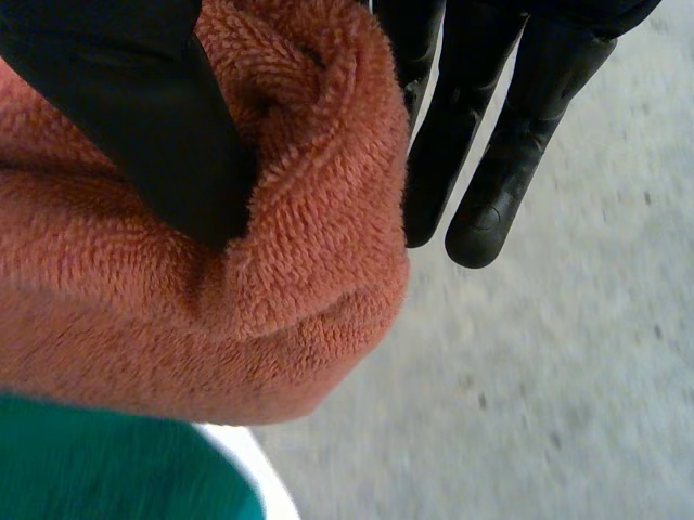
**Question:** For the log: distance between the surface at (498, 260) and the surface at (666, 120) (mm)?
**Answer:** 226

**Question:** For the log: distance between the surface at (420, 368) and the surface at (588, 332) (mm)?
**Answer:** 167

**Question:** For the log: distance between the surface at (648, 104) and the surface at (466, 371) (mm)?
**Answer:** 335

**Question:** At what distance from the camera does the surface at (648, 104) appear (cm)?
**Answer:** 43.9

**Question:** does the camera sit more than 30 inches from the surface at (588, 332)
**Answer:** no

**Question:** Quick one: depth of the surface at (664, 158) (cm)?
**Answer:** 42.8

